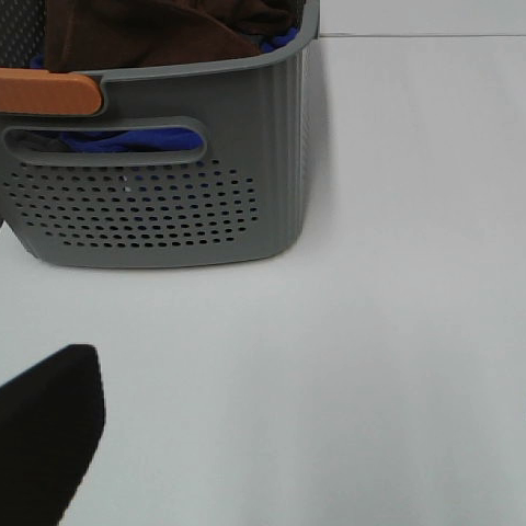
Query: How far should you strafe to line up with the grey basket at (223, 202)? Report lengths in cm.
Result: left 6.4cm
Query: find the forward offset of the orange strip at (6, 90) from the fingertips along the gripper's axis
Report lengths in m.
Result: 0.200m
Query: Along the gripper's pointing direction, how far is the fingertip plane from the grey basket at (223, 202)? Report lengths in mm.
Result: 267mm
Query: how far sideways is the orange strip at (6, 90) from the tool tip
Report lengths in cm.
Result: left 16.3cm
